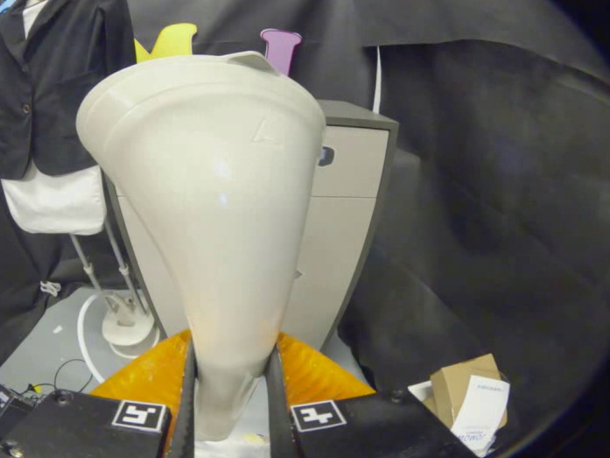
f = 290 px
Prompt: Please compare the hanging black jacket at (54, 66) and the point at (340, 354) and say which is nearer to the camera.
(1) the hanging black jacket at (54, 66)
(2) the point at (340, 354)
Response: 1

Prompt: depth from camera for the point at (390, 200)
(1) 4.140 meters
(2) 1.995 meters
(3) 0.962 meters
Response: 3

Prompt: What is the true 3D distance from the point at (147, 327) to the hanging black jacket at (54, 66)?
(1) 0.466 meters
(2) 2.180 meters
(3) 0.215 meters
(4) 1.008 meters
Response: 4

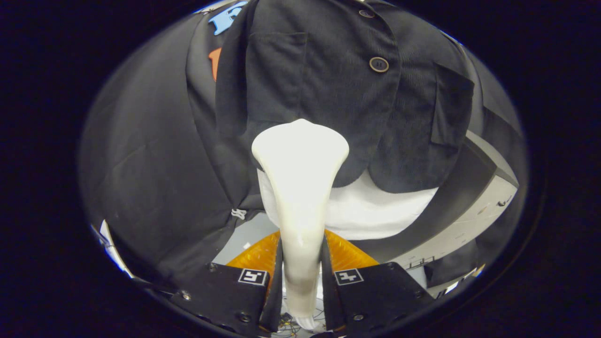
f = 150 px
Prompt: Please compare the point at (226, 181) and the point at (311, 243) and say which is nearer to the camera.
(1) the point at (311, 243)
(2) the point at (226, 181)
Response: 1

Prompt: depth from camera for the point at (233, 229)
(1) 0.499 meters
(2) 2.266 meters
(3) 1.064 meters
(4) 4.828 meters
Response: 3

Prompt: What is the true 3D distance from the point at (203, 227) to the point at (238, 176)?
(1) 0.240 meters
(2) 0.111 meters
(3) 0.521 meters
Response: 3

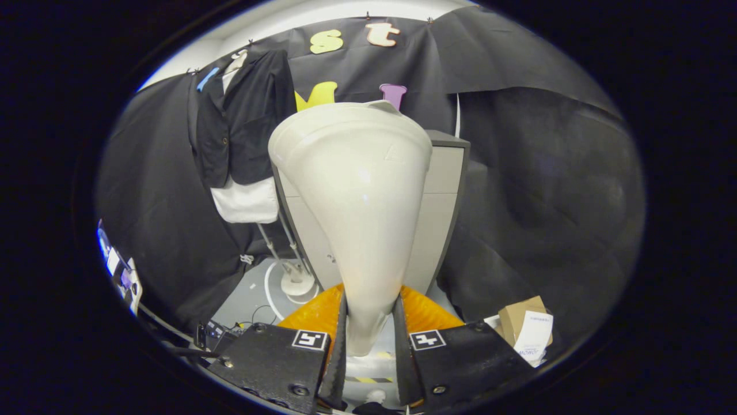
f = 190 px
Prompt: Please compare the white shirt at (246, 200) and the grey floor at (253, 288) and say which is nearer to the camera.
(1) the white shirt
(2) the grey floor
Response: 1

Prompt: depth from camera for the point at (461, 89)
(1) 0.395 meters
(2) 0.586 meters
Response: 2

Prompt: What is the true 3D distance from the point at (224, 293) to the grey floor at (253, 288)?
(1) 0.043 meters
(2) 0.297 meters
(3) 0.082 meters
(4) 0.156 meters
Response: 2

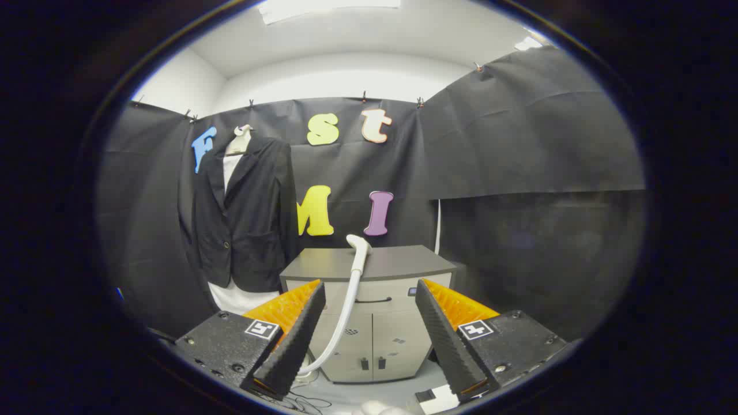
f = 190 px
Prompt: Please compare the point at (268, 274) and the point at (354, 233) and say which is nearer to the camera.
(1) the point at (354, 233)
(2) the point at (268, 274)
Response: 2

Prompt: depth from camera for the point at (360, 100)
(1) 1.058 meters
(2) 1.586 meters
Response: 1

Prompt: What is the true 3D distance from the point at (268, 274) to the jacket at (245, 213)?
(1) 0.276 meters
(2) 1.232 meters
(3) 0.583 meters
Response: 1

